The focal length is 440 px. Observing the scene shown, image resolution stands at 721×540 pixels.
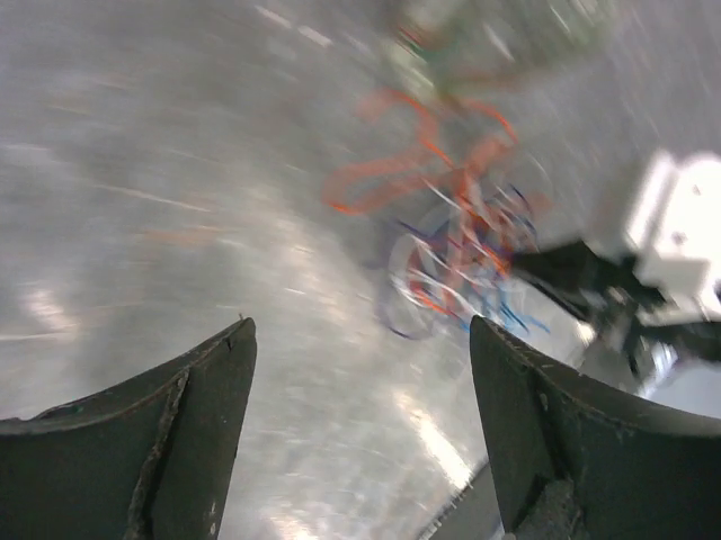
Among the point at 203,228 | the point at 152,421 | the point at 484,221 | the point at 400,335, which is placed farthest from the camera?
the point at 484,221

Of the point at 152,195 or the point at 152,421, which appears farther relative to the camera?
the point at 152,195

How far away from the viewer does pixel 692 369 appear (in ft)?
1.785

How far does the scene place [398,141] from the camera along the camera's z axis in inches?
11.63

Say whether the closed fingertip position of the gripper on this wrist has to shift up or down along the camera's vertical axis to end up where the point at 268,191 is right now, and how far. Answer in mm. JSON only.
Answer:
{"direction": "up", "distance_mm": 66}

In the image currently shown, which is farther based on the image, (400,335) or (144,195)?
(400,335)

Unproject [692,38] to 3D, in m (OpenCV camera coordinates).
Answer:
(0.334, -0.239, 0.450)

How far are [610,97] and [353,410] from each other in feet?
1.168

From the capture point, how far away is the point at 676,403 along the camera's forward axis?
0.536 metres

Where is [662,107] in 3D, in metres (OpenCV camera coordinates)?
(0.299, -0.166, 0.442)

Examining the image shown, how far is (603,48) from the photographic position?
15.15 inches

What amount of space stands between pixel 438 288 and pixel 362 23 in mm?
185

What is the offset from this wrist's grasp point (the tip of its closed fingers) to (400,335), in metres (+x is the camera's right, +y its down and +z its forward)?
(0.026, 0.027, 0.169)

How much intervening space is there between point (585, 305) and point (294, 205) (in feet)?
0.575

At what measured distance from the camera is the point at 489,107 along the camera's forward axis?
0.330 metres

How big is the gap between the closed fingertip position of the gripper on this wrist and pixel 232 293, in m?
0.130

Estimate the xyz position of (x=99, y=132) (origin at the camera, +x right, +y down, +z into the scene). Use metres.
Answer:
(-0.130, -0.067, 0.212)

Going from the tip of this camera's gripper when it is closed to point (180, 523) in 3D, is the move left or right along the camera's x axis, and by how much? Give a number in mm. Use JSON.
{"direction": "left", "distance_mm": 36}

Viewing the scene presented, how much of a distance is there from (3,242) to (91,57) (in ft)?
0.312

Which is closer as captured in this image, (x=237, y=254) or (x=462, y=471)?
(x=237, y=254)

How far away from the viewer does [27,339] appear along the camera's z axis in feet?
0.687

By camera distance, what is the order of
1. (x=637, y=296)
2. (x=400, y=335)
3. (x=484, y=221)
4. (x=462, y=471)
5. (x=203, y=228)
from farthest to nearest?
(x=462, y=471) > (x=484, y=221) > (x=400, y=335) > (x=203, y=228) > (x=637, y=296)

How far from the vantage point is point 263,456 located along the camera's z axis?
27.8 cm

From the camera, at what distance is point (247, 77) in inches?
9.53

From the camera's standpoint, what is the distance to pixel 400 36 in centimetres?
28.4

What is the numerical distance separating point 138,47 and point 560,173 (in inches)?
12.81

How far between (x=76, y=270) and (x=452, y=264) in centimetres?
23.8
